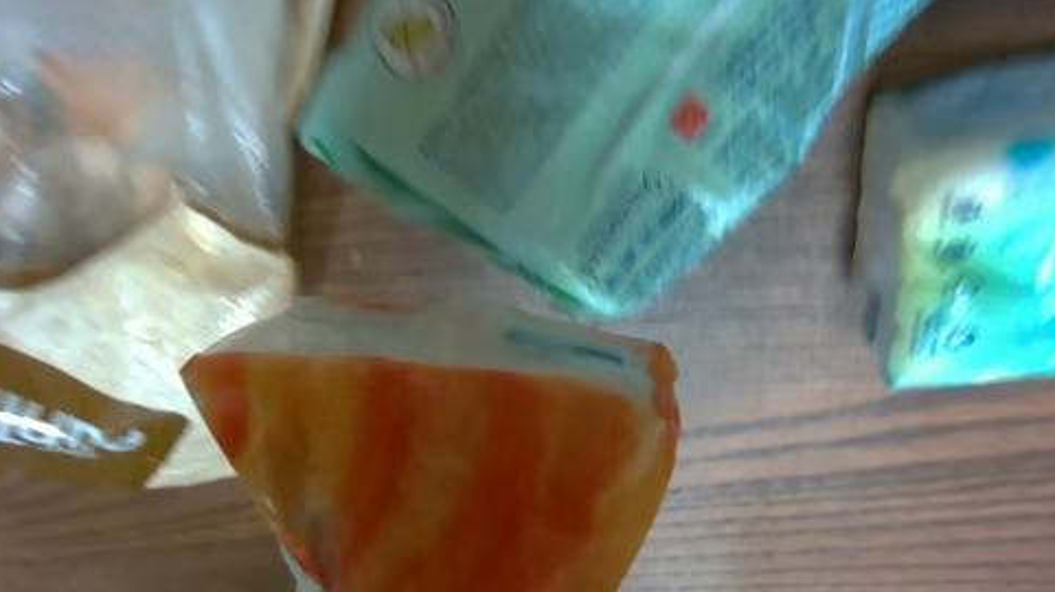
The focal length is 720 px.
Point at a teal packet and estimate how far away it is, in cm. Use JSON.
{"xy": [1003, 200], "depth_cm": 10.9}
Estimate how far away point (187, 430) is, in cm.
16.3
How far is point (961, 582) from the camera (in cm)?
20.3
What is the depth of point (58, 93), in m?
0.12
